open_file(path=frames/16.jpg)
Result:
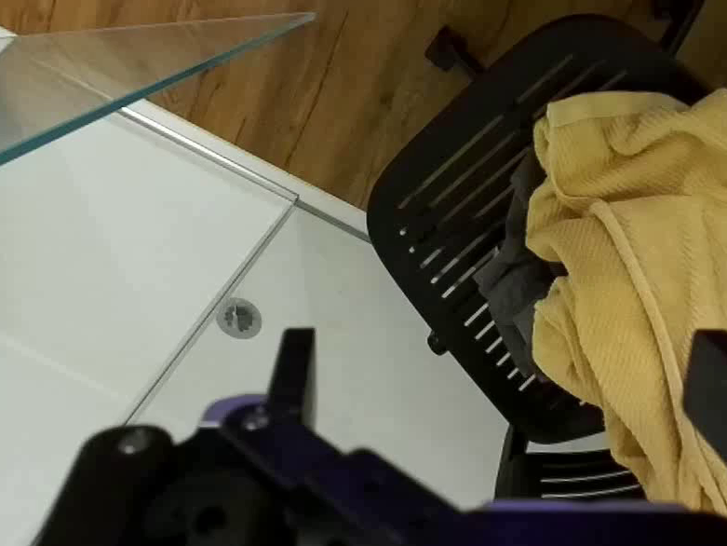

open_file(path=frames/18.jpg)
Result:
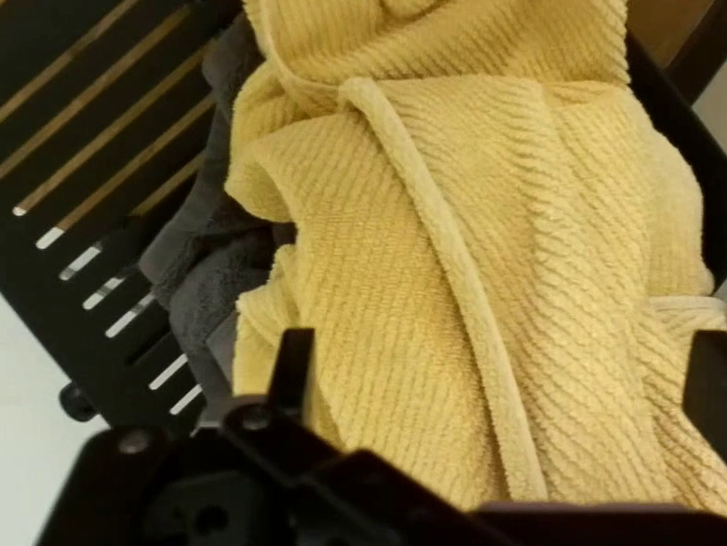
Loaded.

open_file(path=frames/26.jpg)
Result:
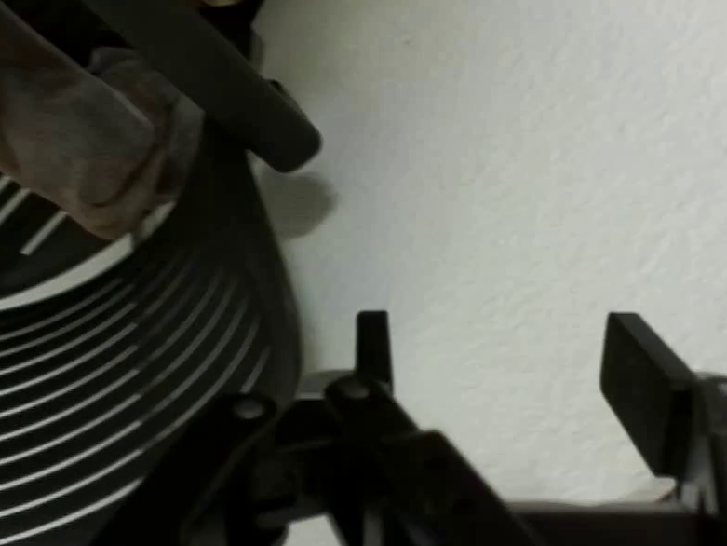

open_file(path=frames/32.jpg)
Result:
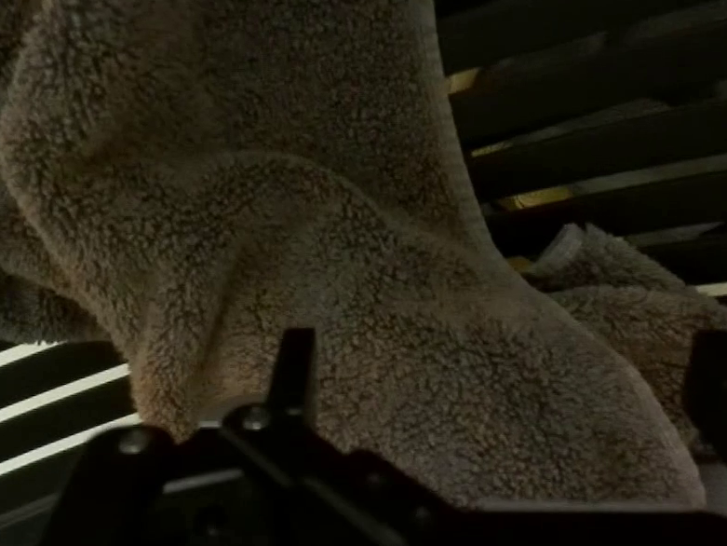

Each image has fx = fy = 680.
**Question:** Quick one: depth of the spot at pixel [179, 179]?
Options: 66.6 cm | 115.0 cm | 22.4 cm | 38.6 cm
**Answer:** 22.4 cm

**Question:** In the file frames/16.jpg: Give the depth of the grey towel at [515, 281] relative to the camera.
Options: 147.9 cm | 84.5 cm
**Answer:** 84.5 cm

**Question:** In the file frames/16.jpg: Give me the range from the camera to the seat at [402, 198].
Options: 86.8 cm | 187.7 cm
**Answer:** 86.8 cm

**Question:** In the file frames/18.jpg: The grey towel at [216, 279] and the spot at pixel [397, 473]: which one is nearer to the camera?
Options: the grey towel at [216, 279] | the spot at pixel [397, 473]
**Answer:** the spot at pixel [397, 473]

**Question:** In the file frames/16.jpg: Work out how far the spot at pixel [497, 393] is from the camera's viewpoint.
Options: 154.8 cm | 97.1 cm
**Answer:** 97.1 cm

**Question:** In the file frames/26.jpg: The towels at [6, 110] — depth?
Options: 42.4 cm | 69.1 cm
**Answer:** 69.1 cm

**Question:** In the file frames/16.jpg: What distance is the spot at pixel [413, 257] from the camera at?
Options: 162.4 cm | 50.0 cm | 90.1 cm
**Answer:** 90.1 cm

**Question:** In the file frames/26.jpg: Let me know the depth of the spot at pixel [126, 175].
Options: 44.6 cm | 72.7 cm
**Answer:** 72.7 cm

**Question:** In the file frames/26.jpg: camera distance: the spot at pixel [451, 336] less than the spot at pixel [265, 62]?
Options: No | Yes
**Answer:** Yes

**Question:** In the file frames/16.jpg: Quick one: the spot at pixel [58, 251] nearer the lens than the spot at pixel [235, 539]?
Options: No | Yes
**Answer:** No

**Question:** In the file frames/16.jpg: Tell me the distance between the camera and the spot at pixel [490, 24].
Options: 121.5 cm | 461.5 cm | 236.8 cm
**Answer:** 121.5 cm

